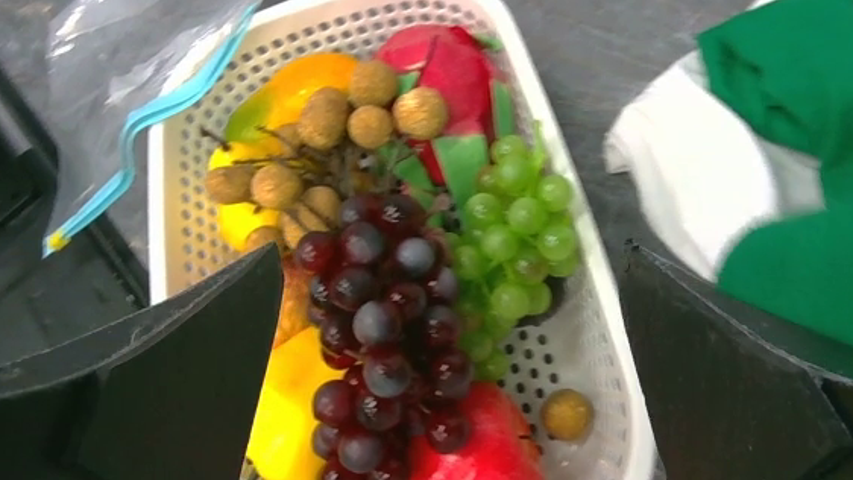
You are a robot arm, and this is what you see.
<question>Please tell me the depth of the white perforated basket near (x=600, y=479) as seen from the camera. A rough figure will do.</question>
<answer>It's roughly 292 mm from the lens.</answer>
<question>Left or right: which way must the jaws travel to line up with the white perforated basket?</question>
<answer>Right, I think.</answer>
